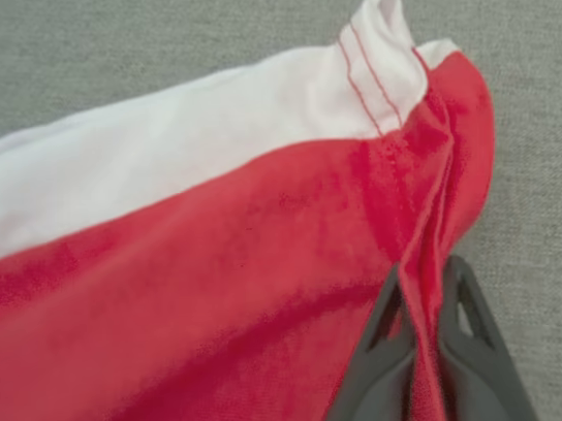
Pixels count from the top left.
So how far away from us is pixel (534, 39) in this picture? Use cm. 17.0 cm
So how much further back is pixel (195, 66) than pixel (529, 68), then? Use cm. 3.1 cm
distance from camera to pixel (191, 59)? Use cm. 19.6 cm
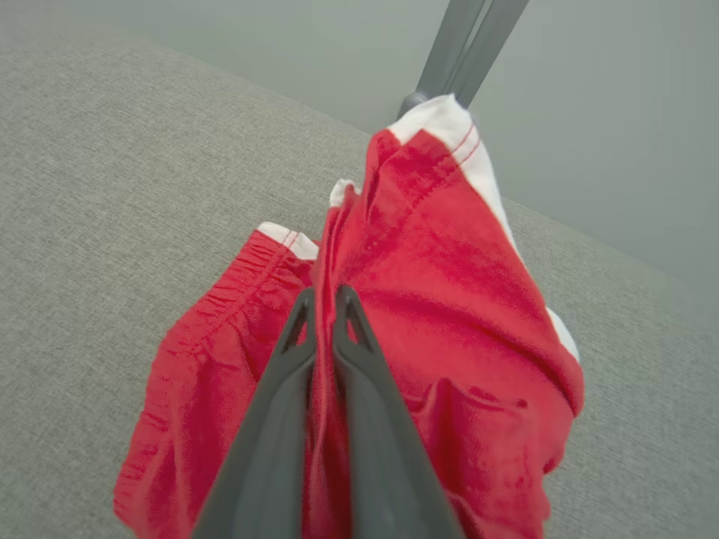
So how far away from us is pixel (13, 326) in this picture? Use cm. 15.9 cm
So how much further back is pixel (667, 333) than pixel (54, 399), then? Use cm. 12.7 cm
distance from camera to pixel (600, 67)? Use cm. 40.3 cm
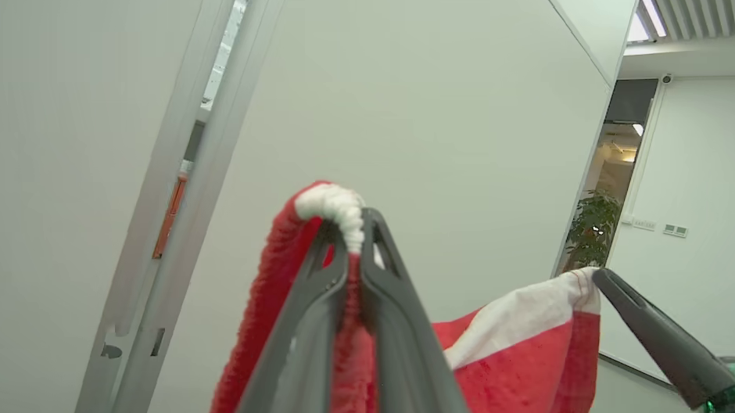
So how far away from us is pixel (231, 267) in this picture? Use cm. 48.2 cm
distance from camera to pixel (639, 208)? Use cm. 345.3 cm
